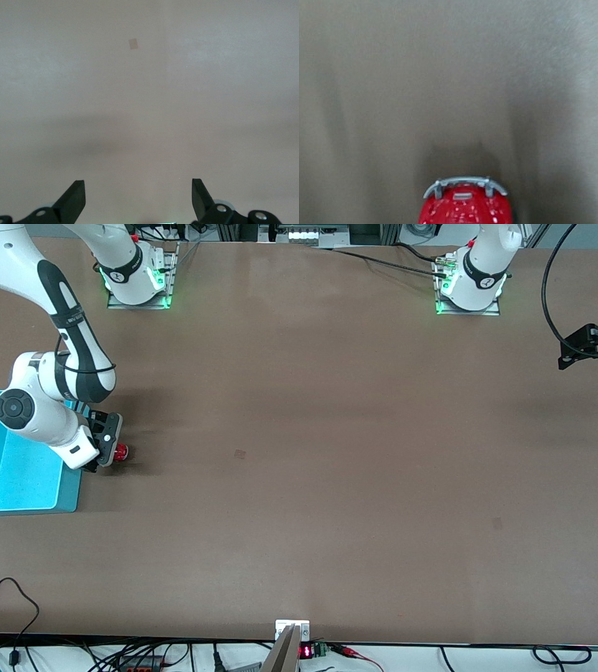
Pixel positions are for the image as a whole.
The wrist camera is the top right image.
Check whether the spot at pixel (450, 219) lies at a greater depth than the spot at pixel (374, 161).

No.

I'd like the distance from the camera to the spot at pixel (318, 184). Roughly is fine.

Approximately 0.19 meters.

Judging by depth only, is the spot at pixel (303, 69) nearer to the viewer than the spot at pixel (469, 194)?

No.

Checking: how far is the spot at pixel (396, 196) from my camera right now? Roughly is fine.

Approximately 0.19 meters.

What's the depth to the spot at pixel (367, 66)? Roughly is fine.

Approximately 0.18 meters.

